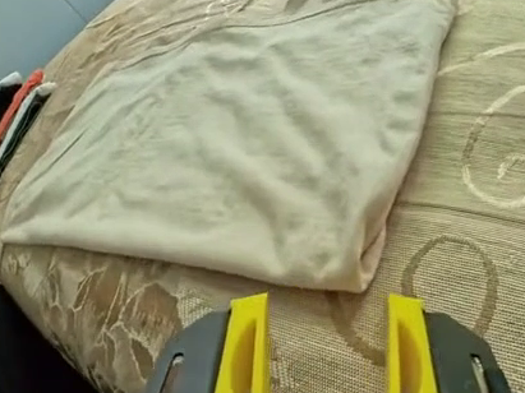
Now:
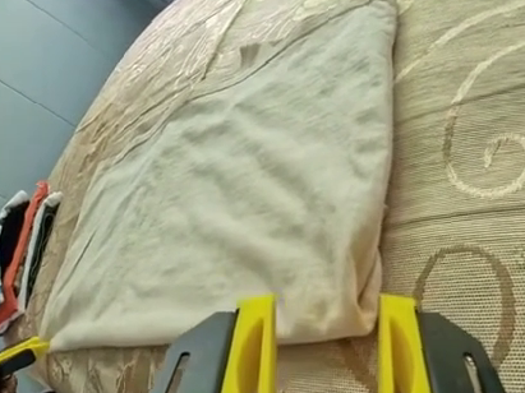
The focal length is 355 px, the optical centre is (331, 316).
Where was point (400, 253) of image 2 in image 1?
[403, 229]
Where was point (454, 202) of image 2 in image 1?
[462, 199]
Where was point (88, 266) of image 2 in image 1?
[71, 163]
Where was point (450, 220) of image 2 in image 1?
[455, 213]
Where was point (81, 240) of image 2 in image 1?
[68, 135]
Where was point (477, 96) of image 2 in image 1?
[507, 114]
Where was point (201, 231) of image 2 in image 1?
[206, 156]
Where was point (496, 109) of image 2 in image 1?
[520, 130]
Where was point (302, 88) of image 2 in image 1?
[344, 51]
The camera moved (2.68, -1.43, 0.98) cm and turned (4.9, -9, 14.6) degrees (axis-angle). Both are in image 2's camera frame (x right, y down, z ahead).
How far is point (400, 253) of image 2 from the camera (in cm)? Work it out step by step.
In image 1: (403, 229)
Lens distortion: small
Without the rotation = (403, 229) rotated by (-4.9, 9, -14.6) degrees = (439, 235)
Shift in x = 439 - 400 = 39 px
Pixels from centre = 439 - 331 = 108 px
Depth = (focal length * move right - pixels from centre * move ahead) / shift = (355 * 2.68 - 108 * 0.98) / 39 = (951.4 - 105.84) / 39 = 845.56 / 39 = 21.7 cm
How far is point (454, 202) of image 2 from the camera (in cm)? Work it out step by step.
In image 1: (462, 199)
Lens distortion: too large to triangulate
Depth by eye ≈ 20.5 cm
